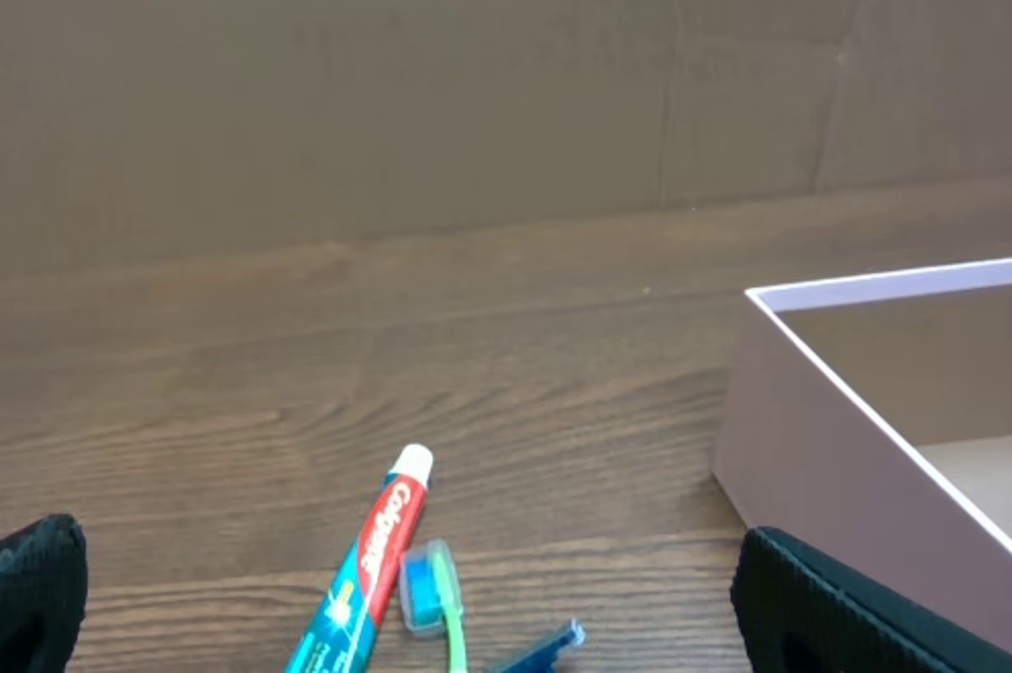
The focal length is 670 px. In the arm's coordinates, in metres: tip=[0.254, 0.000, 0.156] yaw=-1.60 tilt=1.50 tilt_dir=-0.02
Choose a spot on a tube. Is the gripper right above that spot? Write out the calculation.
Tube: pixel (325, 651)
Going straight down, the gripper lands: below the image
Offset right in the image ~ -0.047 m
Offset up in the image ~ 0.086 m
Image right, in the arm's axes = (cos(yaw), sin(yaw)) = (cos(-1.60), sin(-1.60)) = (-0.029, -1.000)
Image up, in the arm's axes = (-sin(yaw), cos(yaw)) = (1.000, -0.029)
Move = offset right * image right + offset up * image up = -0.047 * (-0.029, -1.000) + 0.086 * (1.000, -0.029) = (0.087, 0.045) m
Goal = tip + move = (0.254, 0.000) + (0.087, 0.045) = (0.341, 0.045) m
Length of the move = sqrt(0.087**2 + 0.045**2) = 0.098 m
Lined up (within 0.02 m)? 0.098 >= 0.02, so no
